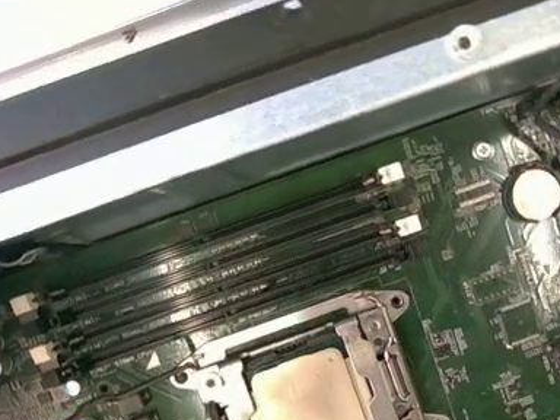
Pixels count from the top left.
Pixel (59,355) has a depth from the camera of 23 cm.
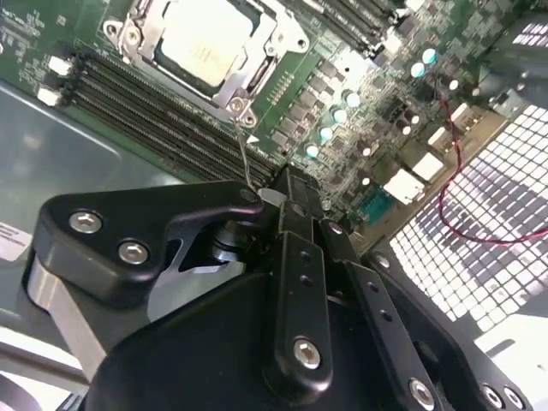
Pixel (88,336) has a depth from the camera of 6 cm.
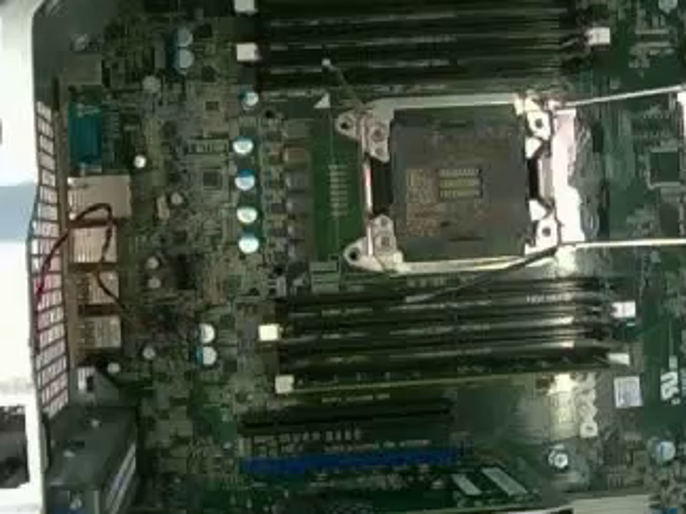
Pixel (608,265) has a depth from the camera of 38 cm.
